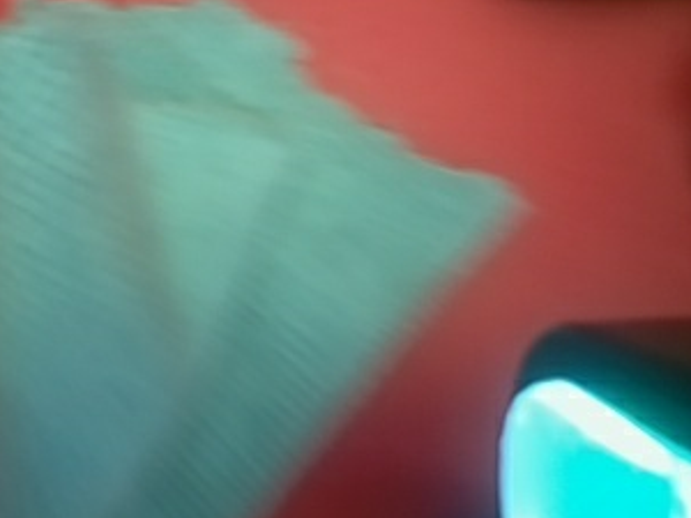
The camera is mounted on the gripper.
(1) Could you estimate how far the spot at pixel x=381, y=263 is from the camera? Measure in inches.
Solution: approximately 4.7 in
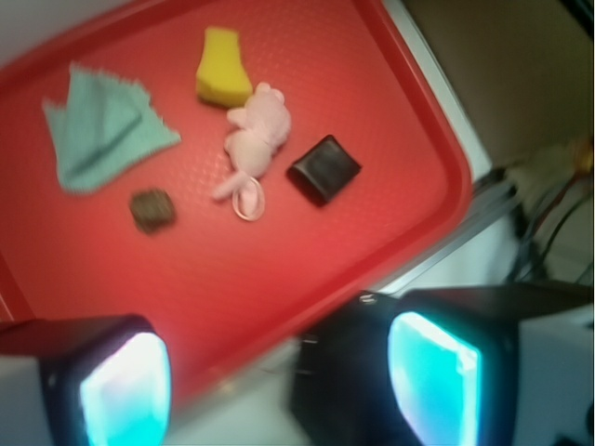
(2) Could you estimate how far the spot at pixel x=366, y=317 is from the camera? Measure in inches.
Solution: approximately 10.0 in
